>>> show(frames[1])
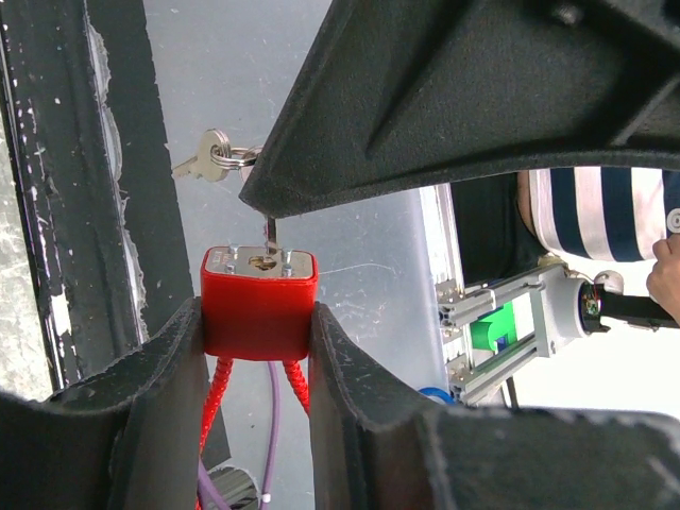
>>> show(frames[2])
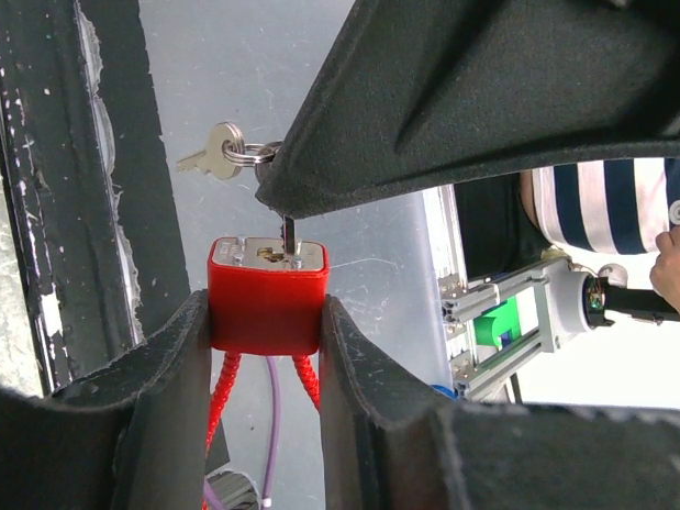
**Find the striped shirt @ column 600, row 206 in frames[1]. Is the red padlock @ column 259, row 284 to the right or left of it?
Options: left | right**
left

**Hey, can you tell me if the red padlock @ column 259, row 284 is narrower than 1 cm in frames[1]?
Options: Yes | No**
No

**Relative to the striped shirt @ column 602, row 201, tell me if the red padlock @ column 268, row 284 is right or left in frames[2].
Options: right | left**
left

